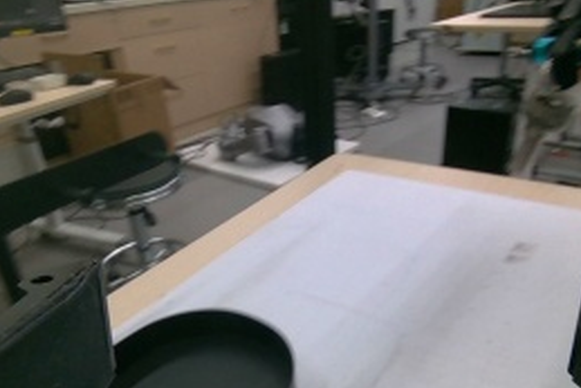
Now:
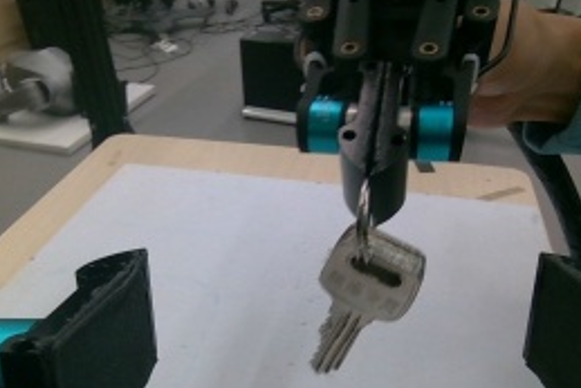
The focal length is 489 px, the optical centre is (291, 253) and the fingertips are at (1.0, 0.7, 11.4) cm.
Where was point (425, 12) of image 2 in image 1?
out of view
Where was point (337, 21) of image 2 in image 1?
[567, 5]
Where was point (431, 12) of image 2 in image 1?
out of view
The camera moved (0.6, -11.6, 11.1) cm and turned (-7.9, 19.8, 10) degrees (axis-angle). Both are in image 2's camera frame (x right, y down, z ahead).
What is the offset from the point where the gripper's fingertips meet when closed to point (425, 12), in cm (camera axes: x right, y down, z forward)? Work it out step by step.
Same point in image 1: out of view, so can't triangulate
Depth by eye ≈ 15.1 cm
Right of the camera = (x - centre x) · depth / focal length = (425 - 291) · 15.1 / 489 = 4.1 cm
Down from the camera = (y - centre y) · depth / focal length = (12 - 253) · 15.1 / 489 = -7.4 cm
Offset = (right, down, depth) - fingertips = (4.1, -7.4, 15.1) - (1.0, 0.7, 11.4) = (3.1, -8.1, 3.7) cm
Is that point where the fingertips would close? no
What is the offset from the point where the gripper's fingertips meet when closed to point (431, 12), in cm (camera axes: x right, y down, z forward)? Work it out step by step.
Same point in image 1: out of view, so can't triangulate
Depth by eye ≈ 15.0 cm
Right of the camera = (x - centre x) · depth / focal length = (431 - 291) · 15.0 / 489 = 4.3 cm
Down from the camera = (y - centre y) · depth / focal length = (12 - 253) · 15.0 / 489 = -7.4 cm
Offset = (right, down, depth) - fingertips = (4.3, -7.4, 15.0) - (1.0, 0.7, 11.4) = (3.3, -8.1, 3.6) cm
Is that point where the fingertips would close? no
